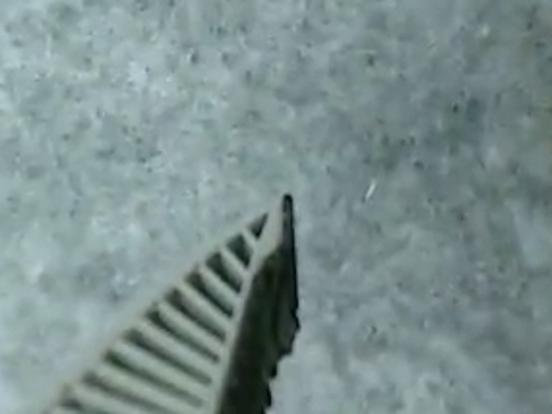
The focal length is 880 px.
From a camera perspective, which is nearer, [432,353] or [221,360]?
[221,360]

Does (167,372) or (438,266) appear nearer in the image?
(167,372)

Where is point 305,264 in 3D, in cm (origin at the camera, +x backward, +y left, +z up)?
(-14.8, -0.5, -0.9)

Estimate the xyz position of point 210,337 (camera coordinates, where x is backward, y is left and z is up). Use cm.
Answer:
(-10.1, 0.7, -1.4)

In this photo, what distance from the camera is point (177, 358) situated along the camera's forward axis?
98 mm

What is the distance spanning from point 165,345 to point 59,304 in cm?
5.5

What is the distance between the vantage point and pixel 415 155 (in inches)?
5.74

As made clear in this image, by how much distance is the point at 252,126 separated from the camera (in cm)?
14.6

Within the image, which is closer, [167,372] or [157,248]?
[167,372]

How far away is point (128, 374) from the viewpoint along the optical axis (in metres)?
0.097

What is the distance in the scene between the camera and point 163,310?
105mm

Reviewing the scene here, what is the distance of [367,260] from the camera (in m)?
0.148

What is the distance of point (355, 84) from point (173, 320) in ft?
0.192

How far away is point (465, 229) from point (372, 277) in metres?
0.018

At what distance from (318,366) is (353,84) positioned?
47 mm

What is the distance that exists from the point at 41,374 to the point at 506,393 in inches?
3.01

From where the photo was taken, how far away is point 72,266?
0.149 meters

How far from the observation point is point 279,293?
11.6 centimetres

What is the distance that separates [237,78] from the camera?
14.6cm

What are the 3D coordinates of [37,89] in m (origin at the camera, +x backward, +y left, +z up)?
(-0.147, 0.039, 0.019)

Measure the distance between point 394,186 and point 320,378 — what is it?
3.4 cm
